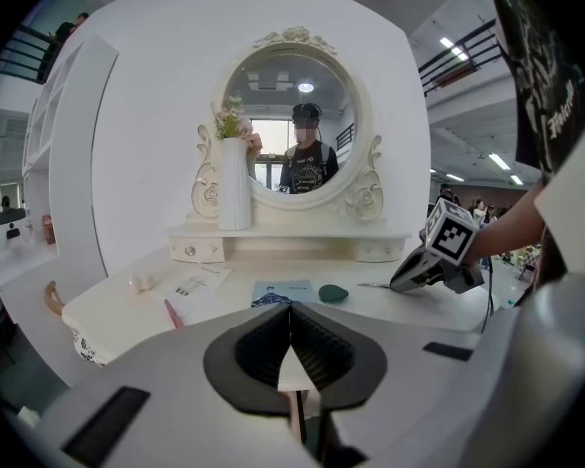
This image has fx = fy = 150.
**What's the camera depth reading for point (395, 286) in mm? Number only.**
269

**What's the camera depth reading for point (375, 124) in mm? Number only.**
439

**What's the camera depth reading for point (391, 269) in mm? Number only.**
385

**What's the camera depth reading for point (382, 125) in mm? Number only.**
444

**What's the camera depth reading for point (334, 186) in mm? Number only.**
469

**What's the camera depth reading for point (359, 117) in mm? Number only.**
426

